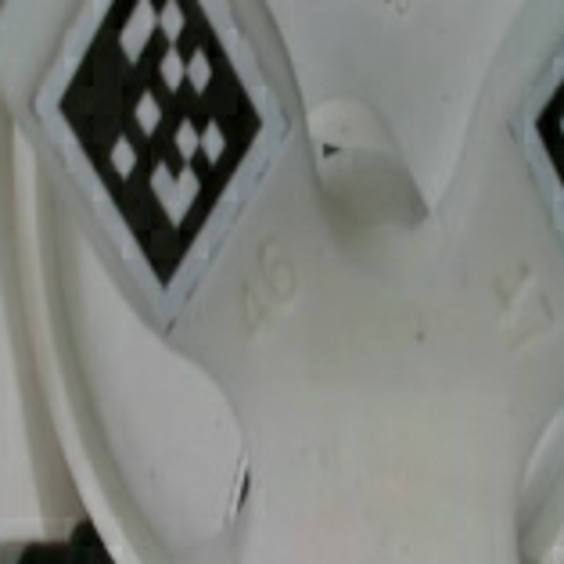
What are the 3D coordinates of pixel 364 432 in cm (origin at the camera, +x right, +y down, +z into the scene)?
(1.2, 1.3, 8.4)

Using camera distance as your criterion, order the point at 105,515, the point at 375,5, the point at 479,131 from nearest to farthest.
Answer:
the point at 479,131 < the point at 375,5 < the point at 105,515

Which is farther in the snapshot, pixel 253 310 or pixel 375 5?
pixel 375 5

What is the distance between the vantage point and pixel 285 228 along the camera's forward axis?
3.14 inches

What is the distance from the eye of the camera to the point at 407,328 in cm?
8.1

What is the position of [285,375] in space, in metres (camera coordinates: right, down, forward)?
(0.001, 0.008, 0.083)

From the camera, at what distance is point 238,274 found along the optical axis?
0.266 feet

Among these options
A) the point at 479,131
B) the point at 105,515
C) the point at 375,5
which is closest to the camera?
the point at 479,131

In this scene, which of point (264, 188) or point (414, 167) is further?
point (414, 167)

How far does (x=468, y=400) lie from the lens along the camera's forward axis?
83 millimetres

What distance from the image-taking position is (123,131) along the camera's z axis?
0.258 ft

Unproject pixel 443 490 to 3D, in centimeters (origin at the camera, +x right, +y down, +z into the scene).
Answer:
(2.4, 1.8, 8.5)

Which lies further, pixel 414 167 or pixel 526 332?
pixel 414 167

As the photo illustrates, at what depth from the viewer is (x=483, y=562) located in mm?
87

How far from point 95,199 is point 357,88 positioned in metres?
0.117

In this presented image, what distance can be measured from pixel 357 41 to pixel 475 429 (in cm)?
11.1

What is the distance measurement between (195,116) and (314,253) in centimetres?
2.0

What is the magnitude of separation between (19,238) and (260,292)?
0.412ft

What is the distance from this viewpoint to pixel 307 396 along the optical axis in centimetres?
8.4

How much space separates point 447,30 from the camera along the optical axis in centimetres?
17.8

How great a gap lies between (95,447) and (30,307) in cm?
3.6

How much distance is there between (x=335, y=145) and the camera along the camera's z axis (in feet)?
0.590

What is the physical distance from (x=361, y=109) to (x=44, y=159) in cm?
12.0
